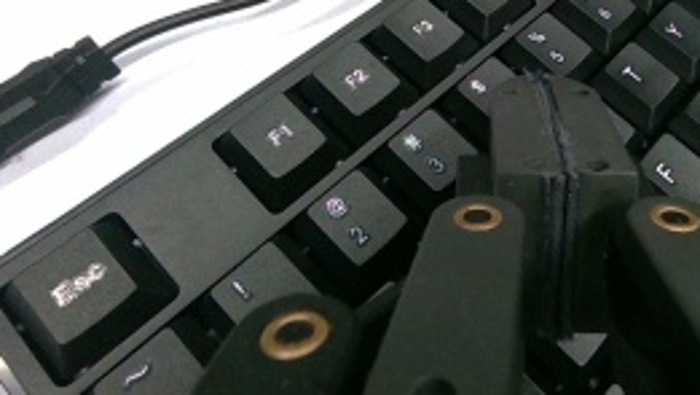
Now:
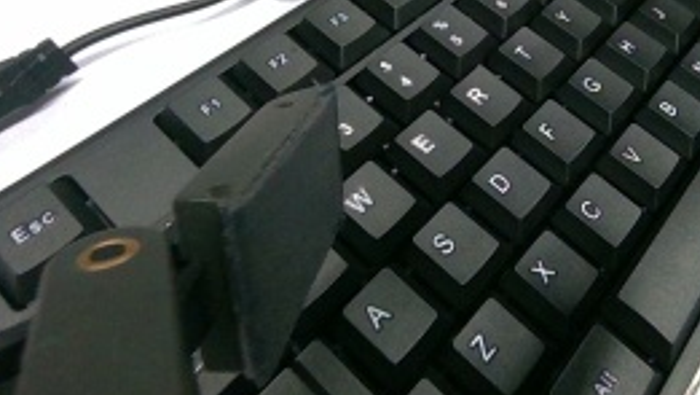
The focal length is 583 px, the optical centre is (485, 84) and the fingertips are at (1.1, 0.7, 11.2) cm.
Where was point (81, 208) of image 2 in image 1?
[134, 258]
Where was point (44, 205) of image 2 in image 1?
[89, 254]
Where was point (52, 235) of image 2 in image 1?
[101, 294]
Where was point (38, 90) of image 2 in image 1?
[76, 97]
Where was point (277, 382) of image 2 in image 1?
out of view
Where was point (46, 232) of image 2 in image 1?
[94, 290]
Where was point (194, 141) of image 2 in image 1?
[261, 175]
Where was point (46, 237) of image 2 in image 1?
[94, 297]
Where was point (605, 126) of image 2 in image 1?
out of view
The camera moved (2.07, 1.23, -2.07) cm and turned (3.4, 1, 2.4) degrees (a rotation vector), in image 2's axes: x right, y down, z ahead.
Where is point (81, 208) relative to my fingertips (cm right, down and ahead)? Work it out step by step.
In image 1: (134, 258)
Lens distortion: small
Corrected for the turn = (134, 258) rotated by (-3.4, -1, -2.4) degrees = (121, 314)
Disparity in y = 314 − 208 = 106 px
Pixels from centre = 314 − 84 = 230 px
Depth = (focal length × move down − pixels from centre × move ahead) ÷ disparity = (583 × 1.23 − 230 × (-2.07)) ÷ 106 = (717.09 − (-476.1)) ÷ 106 = 1193.19 ÷ 106 = 11.3 cm
Right of the camera = (x − centre x) × depth ÷ focal length = (81 − 485) × 11.3 ÷ 583 = -7.8 cm
Down from the camera = (y − centre y) × depth ÷ focal length = (208 − 84) × 11.3 ÷ 583 = 2.4 cm
Offset = (right, down, depth) − fingertips = (-7.8, 2.4, 11.3) − (1.1, 0.7, 11.2) = (-8.9, 1.7, 0.1) cm
Between the fingers? no
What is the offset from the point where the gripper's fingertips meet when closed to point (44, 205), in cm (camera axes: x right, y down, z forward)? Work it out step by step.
In image 1: (89, 254)
Lens distortion: small
Corrected for the turn = (89, 254) rotated by (-3.4, -1, -2.4) degrees = (74, 312)
Disparity in y = 312 − 205 = 107 px
Pixels from centre = 312 − 84 = 228 px
Depth = (focal length × move down − pixels from centre × move ahead) ÷ disparity = (583 × 1.23 − 228 × (-2.07)) ÷ 107 = (717.09 − (-471.96)) ÷ 107 = 1189.05 ÷ 107 = 11.1 cm
Right of the camera = (x − centre x) × depth ÷ focal length = (44 − 485) × 11.1 ÷ 583 = -8.4 cm
Down from the camera = (y − centre y) × depth ÷ focal length = (205 − 84) × 11.1 ÷ 583 = 2.3 cm
Offset = (right, down, depth) − fingertips = (-8.4, 2.3, 11.1) − (1.1, 0.7, 11.2) = (-9.5, 1.6, -0.1) cm
Between the fingers? no
